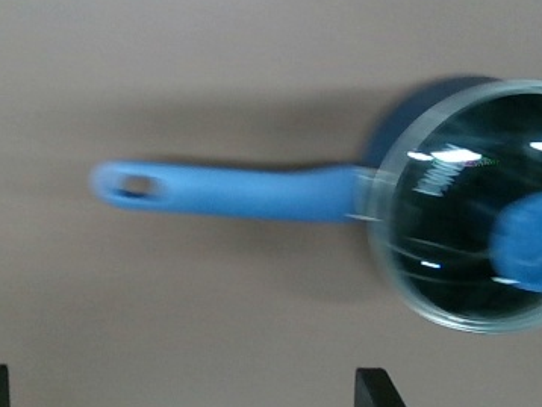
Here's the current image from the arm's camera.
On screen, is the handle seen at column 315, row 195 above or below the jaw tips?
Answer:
Above
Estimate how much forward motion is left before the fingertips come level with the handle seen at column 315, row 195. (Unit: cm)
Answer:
Around 20.7 cm
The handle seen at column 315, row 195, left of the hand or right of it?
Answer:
Right
